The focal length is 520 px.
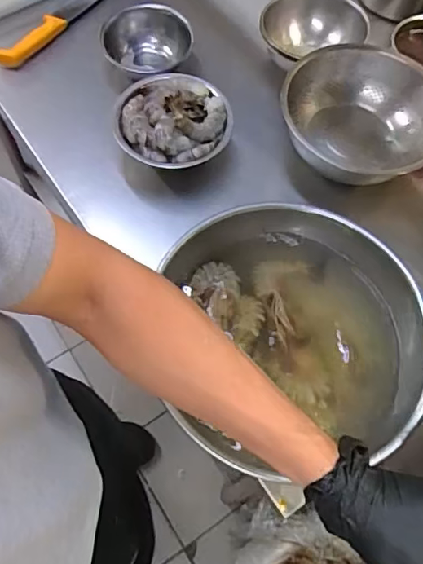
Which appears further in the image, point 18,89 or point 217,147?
point 18,89

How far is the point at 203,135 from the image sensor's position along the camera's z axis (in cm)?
74.2

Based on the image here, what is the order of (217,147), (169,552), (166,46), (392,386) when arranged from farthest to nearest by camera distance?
1. (169,552)
2. (166,46)
3. (217,147)
4. (392,386)

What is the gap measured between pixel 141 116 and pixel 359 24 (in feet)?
1.36

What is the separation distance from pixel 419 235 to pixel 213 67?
43.6 cm

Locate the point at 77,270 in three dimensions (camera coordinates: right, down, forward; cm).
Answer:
(-9.8, -0.8, 37.4)

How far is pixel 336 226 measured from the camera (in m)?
0.65

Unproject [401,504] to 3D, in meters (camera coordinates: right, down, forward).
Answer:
(0.123, 0.144, 0.359)

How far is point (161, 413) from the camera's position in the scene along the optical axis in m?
1.46

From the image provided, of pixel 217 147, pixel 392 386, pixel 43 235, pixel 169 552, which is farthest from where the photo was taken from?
pixel 169 552

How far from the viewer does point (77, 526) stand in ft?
1.39

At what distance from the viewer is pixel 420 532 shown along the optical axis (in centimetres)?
34.4

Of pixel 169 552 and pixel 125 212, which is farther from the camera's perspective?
pixel 169 552

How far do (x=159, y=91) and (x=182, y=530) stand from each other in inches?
43.87

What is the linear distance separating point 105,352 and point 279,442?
146 mm

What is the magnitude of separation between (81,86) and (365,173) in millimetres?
484

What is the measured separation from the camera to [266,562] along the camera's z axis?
0.90 metres

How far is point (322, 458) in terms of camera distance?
36.7cm

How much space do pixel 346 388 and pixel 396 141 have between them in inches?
14.62

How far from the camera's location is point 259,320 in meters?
0.64

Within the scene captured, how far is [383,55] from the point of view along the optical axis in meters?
0.78

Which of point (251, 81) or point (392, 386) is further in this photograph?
point (251, 81)

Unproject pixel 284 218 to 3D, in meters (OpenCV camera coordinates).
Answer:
(0.092, -0.082, 0.663)
